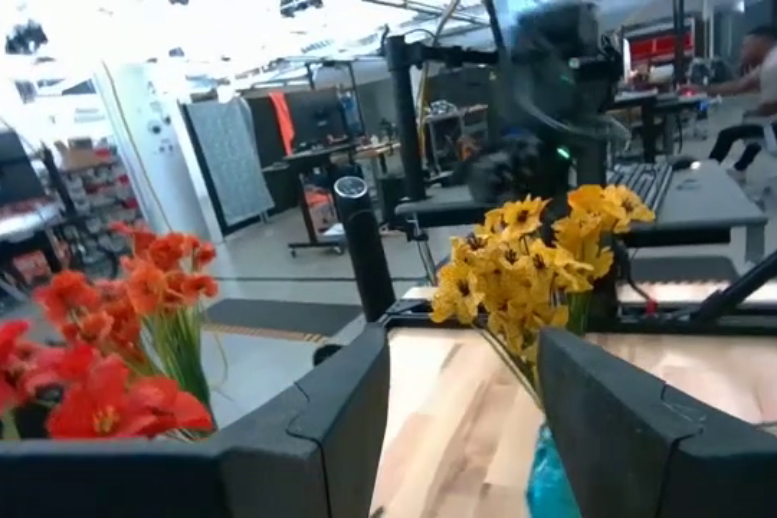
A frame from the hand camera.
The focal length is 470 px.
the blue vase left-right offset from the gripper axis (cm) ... right 9
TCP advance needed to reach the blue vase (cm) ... 18
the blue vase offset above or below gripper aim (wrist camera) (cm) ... down 22
